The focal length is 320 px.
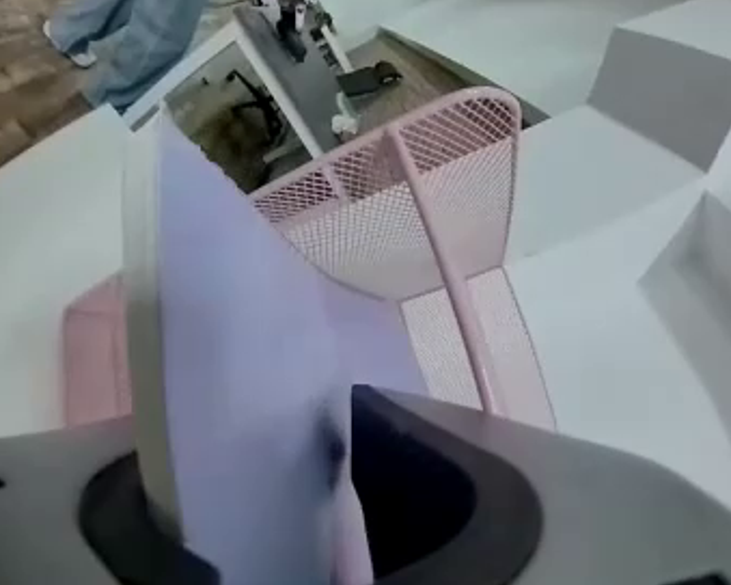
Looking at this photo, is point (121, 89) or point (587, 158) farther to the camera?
point (121, 89)

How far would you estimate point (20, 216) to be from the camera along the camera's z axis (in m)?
0.15

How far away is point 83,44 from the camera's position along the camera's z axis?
74.8 cm

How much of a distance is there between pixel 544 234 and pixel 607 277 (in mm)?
173

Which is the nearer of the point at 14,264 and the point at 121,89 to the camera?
the point at 14,264

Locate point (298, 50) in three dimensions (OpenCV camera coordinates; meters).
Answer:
(-0.236, -0.941, 1.033)

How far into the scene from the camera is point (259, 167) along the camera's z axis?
204.9 cm

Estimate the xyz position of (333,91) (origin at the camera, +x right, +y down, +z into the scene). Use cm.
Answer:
(-14.3, -104.0, 148.5)

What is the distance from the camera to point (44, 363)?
0.16 m

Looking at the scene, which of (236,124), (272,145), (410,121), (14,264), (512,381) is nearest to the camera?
(410,121)

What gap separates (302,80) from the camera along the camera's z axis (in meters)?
1.07

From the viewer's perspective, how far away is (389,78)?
83.42 inches

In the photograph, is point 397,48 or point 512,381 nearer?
point 512,381

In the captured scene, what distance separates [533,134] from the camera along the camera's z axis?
29.13 inches

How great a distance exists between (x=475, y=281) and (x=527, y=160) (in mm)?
481

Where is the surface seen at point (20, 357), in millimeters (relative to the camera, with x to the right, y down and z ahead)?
(-214, 54, 141)

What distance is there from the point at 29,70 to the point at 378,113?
6.249 ft

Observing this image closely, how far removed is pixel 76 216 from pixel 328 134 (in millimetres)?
1112

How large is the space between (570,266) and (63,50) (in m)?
1.77

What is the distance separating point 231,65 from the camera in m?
2.05

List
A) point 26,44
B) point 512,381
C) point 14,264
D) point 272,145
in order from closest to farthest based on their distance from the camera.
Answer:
point 14,264 < point 512,381 < point 26,44 < point 272,145

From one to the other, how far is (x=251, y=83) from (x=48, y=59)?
5.778 ft

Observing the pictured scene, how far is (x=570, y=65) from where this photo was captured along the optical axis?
38.20 inches
